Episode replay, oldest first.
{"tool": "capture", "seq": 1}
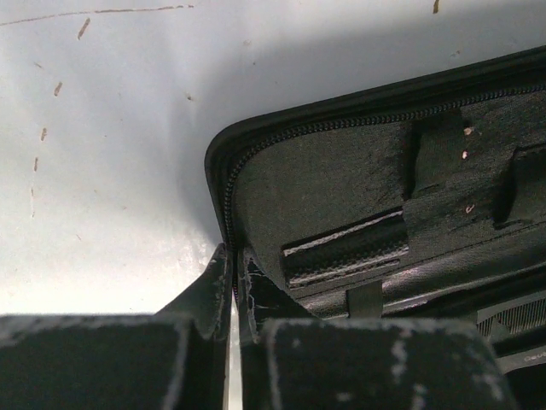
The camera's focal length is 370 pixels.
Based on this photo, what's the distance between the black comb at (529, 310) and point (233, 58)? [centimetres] 21
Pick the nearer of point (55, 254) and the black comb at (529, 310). point (55, 254)
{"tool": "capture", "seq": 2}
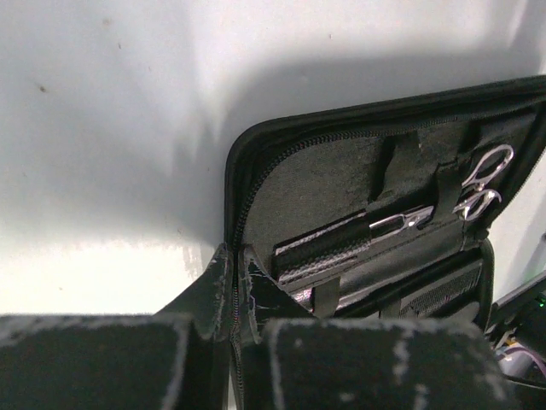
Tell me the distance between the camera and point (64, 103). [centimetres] 10
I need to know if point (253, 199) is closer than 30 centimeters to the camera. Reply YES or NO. YES
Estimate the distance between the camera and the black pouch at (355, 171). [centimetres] 16
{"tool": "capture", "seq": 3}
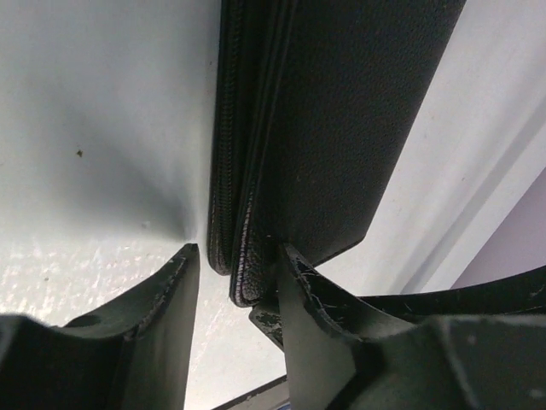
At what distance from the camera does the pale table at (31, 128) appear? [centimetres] 9
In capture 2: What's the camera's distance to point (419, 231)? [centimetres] 21
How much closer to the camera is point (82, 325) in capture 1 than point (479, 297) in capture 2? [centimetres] 27
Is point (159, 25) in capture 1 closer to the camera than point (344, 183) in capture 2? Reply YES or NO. YES
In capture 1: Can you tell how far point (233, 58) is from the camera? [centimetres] 12
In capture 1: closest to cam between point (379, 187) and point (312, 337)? point (312, 337)
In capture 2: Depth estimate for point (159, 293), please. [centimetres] 15
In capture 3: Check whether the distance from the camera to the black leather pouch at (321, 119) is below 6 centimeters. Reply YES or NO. NO
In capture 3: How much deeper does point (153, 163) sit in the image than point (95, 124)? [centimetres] 2
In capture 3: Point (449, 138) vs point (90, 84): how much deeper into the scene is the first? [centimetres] 19
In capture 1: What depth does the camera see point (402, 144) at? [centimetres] 14
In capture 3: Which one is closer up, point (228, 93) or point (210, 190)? point (228, 93)
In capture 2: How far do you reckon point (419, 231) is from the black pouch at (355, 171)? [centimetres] 8
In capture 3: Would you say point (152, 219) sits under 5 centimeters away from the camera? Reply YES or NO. NO
